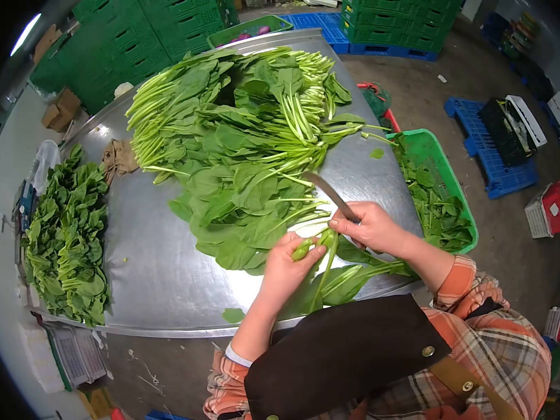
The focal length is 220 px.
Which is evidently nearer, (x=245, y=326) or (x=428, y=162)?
(x=245, y=326)

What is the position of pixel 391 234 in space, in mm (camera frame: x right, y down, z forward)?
(158, 34, 274)

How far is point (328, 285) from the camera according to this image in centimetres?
46.1

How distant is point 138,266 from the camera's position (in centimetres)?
56.1

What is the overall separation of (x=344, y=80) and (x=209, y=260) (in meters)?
0.736

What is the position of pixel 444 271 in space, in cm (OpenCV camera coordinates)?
(25.9, 9.7, 25.6)

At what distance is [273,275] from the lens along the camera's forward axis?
29.5cm

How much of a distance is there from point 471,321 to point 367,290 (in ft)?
0.994

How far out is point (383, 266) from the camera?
45.5 centimetres

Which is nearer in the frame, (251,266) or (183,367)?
(251,266)

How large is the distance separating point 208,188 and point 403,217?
1.654 ft

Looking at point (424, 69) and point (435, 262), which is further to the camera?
point (424, 69)

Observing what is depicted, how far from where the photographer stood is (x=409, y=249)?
269 millimetres

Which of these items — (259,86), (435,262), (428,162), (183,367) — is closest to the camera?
(435,262)

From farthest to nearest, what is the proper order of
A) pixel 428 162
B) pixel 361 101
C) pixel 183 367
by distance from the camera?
pixel 183 367
pixel 428 162
pixel 361 101

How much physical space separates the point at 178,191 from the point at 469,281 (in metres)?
0.740

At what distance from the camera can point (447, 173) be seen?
0.757 m

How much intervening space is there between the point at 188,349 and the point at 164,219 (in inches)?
44.99

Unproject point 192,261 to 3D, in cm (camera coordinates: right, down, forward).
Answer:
(-23.8, 13.8, 53.7)

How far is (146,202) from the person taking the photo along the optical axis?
2.029 feet

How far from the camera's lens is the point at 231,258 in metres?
0.484

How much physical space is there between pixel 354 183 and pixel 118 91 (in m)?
2.205

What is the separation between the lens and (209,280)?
0.517m
